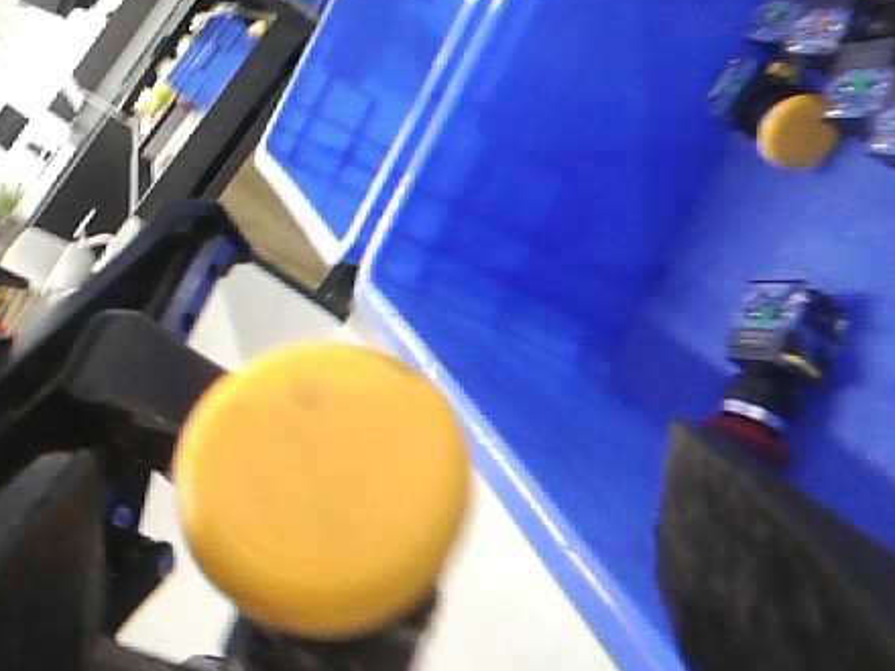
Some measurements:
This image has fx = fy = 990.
What depth does the camera see the yellow button @ (322,458) at? ~4.8 inches
What planar move lines the claw up with the yellow button @ (322,458), no forward motion? 0.3 inches to the left, 0.1 inches up
